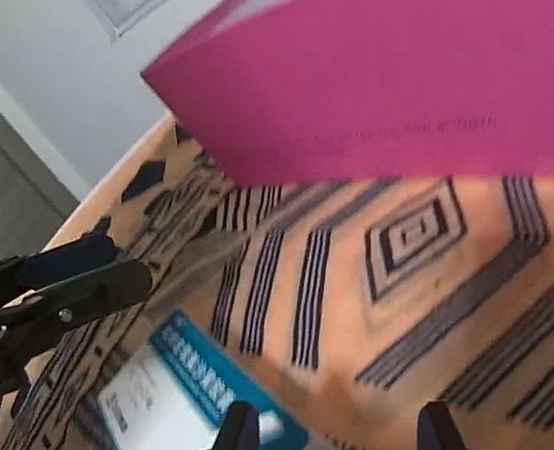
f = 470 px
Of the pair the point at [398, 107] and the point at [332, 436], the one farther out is the point at [398, 107].
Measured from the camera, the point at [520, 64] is 14.1 cm away.
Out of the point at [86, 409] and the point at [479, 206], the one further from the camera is the point at [86, 409].
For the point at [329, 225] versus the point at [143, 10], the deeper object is the point at [143, 10].
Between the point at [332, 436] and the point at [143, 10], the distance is 70.4 cm.
